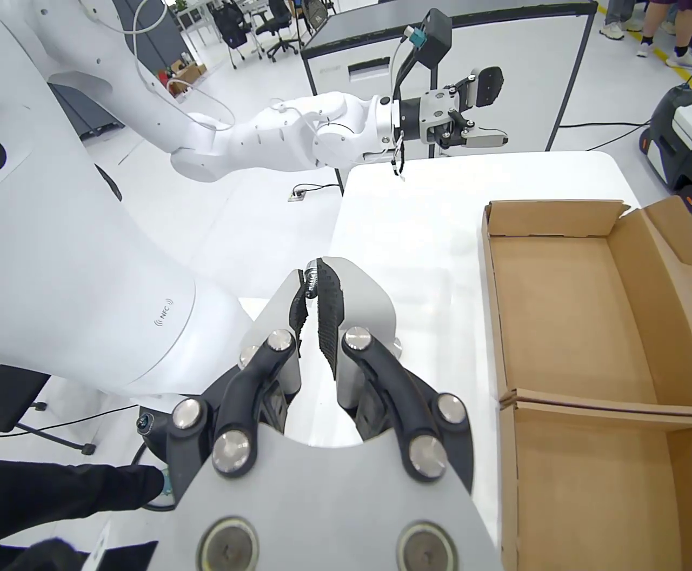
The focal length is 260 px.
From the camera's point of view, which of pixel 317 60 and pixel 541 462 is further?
pixel 317 60

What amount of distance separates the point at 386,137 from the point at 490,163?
349 millimetres

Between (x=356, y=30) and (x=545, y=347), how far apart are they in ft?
3.005

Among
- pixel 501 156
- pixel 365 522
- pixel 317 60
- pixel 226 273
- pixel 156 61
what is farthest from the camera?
pixel 156 61

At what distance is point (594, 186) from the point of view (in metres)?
0.485

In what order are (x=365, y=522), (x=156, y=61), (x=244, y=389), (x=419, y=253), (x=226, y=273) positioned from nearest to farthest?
(x=365, y=522), (x=244, y=389), (x=419, y=253), (x=226, y=273), (x=156, y=61)

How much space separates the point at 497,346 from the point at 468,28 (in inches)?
29.89

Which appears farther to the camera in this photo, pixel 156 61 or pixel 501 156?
pixel 156 61

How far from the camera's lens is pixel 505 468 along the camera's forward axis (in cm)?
28.1

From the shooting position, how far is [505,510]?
0.864 feet

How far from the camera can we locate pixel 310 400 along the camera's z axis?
0.403 m

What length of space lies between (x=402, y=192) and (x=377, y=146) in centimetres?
22.6

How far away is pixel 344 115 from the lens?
395 mm

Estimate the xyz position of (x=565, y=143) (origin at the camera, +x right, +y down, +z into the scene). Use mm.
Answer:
(1401, -785, 1446)

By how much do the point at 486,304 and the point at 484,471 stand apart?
23.4 cm

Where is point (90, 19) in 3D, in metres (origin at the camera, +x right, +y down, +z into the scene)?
(-0.275, -0.292, 0.264)

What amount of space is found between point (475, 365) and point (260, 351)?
386mm

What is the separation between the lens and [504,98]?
2.319 ft

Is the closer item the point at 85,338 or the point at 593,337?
the point at 85,338

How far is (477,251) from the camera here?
0.471 meters

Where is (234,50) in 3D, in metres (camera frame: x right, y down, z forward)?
(-1.616, -3.701, 4.165)

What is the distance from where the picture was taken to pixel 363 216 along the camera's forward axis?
0.601 meters

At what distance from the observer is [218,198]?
1.990 meters
